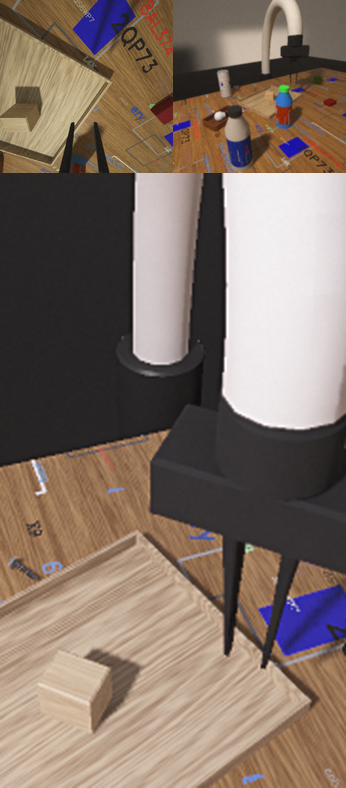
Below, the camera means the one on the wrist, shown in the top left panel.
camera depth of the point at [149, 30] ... 0.134 meters.
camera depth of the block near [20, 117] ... 0.140 meters.
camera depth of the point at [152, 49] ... 0.144 meters.
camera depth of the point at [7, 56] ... 0.141 meters.
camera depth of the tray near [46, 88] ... 0.162 meters.
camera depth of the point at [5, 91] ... 0.163 meters.
